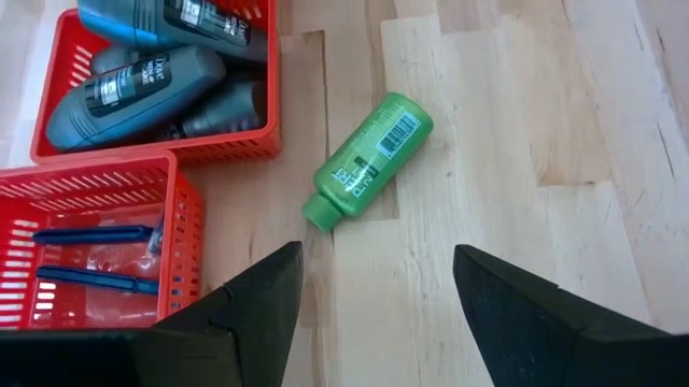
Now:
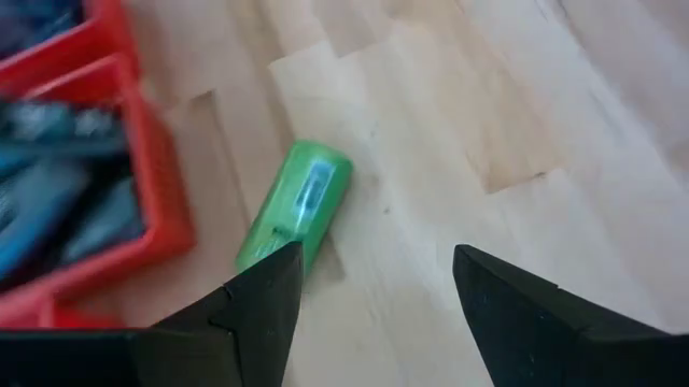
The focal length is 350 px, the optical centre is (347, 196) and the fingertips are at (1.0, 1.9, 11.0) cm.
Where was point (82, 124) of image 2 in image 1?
[224, 26]
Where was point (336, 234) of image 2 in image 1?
[401, 179]
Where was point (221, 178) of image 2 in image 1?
[315, 105]
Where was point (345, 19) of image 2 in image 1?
[458, 1]
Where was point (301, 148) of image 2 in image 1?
[396, 99]
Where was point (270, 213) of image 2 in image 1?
[358, 142]
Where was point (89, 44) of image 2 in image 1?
out of view
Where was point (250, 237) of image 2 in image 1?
[334, 156]
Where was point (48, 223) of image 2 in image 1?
[187, 98]
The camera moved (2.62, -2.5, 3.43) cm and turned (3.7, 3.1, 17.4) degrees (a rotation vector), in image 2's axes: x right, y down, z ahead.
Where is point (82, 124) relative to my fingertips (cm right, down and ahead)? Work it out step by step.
Match in image 1: (224, 26)
Lens distortion: small
With the camera's turn undone = (224, 26) rotated by (-3.7, -3.1, -17.4) degrees = (164, 96)
Parallax in x = 164 − 82 = 82 px
Pixels from centre = 164 − 347 = -183 px
Depth = (focal length × move right − pixels from centre × move ahead) ÷ parallax = (350 × 2.62 − (-183) × 3.43) ÷ 82 = (917 − (-627.69)) ÷ 82 = 1544.69 ÷ 82 = 18.8 cm
Right of the camera ≈ -14.4 cm
Down from the camera ≈ -3.9 cm
Offset = (right, down, depth) − fingertips = (-14.4, -3.9, 18.8) − (1.0, 1.9, 11.0) = (-15.4, -5.8, 7.8) cm
If I closed now, would that point be between the fingertips? no
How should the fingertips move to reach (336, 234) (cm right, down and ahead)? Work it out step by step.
Match in image 1: (401, 179)
Lens distortion: small
With the camera's turn undone = (401, 179) rotated by (-3.7, -3.1, -17.4) degrees = (378, 189)
Parallax in y = 189 − 234 = -45 px
Pixels from centre = 189 − 196 = -7 px
Depth = (focal length × move down − pixels from centre × move ahead) ÷ parallax = (350 × (-2.5) − (-7) × 3.43) ÷ (-45) = (-875 − (-24.01)) ÷ (-45) = -850.99 ÷ (-45) = 18.9 cm
Right of the camera = (x − centre x) × depth ÷ focal length = (336 − 347) × 18.9 ÷ 350 = -0.6 cm
Down from the camera = (y − centre y) × depth ÷ focal length = (234 − 196) × 18.9 ÷ 350 = 2.1 cm
Offset = (right, down, depth) − fingertips = (-0.6, 2.1, 18.9) − (1.0, 1.9, 11.0) = (-1.6, 0.2, 7.9) cm
If I closed now, would that point be between the fingertips? no
